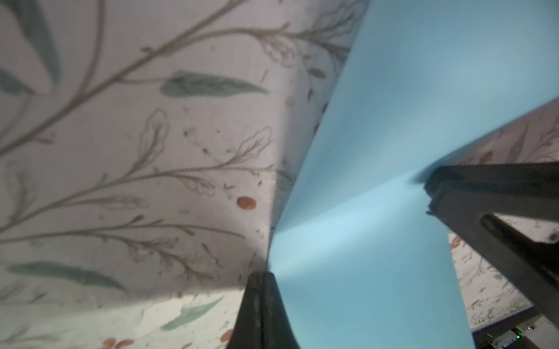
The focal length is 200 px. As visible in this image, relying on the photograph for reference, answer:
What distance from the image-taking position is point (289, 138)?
0.225 ft

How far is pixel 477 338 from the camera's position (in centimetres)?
27.9

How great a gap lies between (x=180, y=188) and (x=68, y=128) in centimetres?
3.1

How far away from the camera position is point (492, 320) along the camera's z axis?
276 millimetres

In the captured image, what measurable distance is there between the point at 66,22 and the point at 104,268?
0.071 metres

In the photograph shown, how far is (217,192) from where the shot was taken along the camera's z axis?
70 millimetres

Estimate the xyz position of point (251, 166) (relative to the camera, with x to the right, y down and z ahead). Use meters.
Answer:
(-0.004, -0.002, 0.069)

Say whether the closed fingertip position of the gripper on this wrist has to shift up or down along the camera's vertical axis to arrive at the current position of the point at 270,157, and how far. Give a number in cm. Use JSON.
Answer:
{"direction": "up", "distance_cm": 5.6}

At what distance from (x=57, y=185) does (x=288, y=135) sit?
0.229 feet

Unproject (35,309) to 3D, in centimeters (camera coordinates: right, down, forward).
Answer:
(-8.2, 4.7, 7.0)

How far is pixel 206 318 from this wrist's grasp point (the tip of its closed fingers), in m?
0.034

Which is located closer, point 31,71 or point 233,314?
point 31,71

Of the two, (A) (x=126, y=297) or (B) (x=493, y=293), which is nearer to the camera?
(A) (x=126, y=297)

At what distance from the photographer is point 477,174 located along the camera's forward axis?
85mm

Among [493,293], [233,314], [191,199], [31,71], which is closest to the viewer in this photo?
[31,71]

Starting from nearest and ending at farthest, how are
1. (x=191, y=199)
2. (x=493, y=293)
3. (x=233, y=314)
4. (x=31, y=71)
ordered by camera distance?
1. (x=31, y=71)
2. (x=191, y=199)
3. (x=233, y=314)
4. (x=493, y=293)

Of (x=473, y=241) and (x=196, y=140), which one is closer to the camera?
(x=196, y=140)

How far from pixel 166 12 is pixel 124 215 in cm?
5.7

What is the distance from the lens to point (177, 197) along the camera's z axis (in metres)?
0.067

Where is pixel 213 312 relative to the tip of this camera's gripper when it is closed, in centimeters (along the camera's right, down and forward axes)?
(-2.4, 1.5, 0.5)

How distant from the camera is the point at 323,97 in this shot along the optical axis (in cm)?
6.5

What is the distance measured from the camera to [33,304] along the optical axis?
2.73 inches

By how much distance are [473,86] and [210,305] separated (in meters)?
0.134

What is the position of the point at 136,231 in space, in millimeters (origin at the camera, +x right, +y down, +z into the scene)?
(-44, 19, 68)

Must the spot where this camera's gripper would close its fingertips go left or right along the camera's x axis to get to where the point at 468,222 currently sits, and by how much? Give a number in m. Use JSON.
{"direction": "right", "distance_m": 0.085}

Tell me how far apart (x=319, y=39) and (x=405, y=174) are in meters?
0.062

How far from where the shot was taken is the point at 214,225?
7.6 cm
